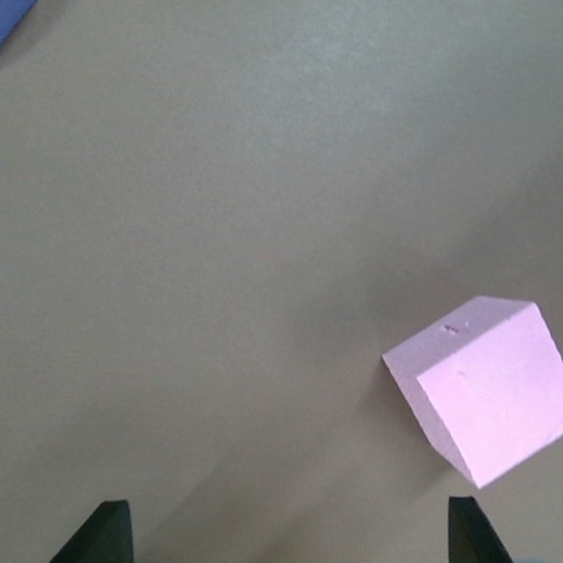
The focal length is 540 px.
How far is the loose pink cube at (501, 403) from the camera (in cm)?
26.0
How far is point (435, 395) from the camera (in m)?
0.24
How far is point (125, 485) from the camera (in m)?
0.27
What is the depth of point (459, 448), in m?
0.24
